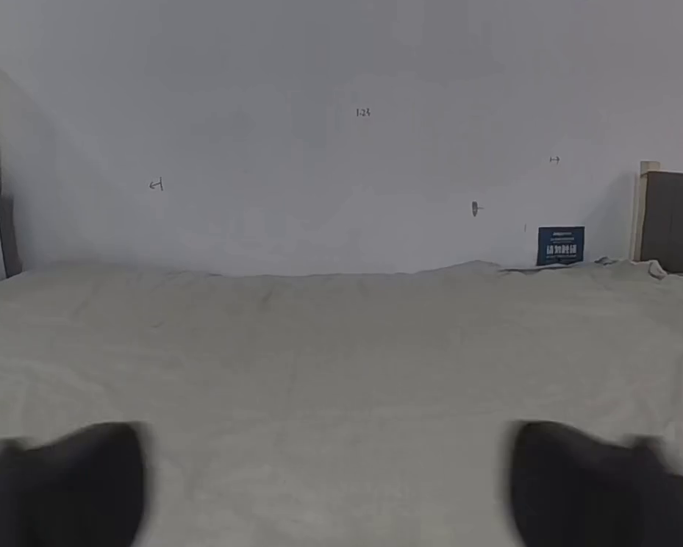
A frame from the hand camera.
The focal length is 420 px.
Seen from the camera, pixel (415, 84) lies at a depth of 1.113 metres.
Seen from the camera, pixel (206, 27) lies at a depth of 1.062 metres.
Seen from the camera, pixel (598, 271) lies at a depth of 1.055 metres.
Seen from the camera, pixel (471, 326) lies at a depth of 0.765 metres.
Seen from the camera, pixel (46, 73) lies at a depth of 1.082 metres.
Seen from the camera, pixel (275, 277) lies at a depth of 1.118 metres.
